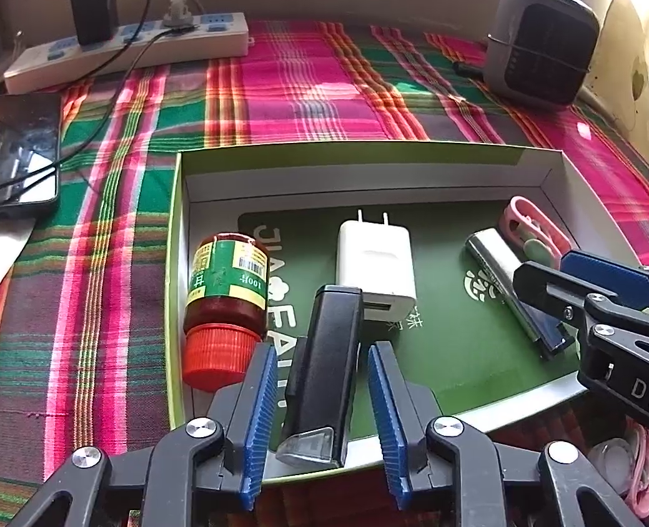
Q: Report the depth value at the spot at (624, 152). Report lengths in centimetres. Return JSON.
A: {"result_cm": 33.5}
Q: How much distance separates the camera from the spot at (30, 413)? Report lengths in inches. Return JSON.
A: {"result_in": 4.6}
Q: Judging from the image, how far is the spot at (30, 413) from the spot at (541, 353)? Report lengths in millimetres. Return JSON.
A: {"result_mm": 231}
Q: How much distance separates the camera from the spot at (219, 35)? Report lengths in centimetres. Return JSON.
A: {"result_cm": 29.6}
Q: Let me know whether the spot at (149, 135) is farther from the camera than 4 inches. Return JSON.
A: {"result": true}
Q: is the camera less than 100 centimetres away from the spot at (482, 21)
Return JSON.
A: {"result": true}
